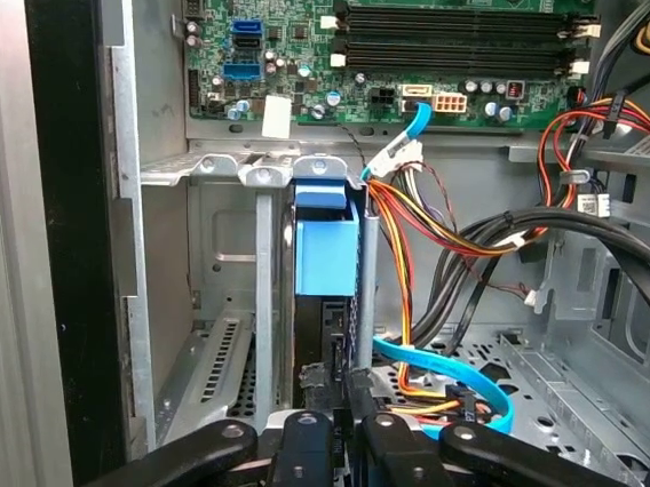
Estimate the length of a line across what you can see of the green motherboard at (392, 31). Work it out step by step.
Real size ≈ 23.1 cm
Opposite edges: (186, 25), (583, 37)
Size in pixels = √((583 - 186)² + (37 - 25)²) = 397 px
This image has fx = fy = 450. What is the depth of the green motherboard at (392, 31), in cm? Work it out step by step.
Depth = focal length · real size / size in pixels = 450 · 23.1 / 397 = 26.2 cm
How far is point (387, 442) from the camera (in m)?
0.105
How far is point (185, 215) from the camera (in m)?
0.301
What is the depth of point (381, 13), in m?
0.265
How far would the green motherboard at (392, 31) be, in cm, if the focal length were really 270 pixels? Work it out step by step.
Depth = focal length · real size / size in pixels = 270 · 23.1 / 397 = 15.7 cm
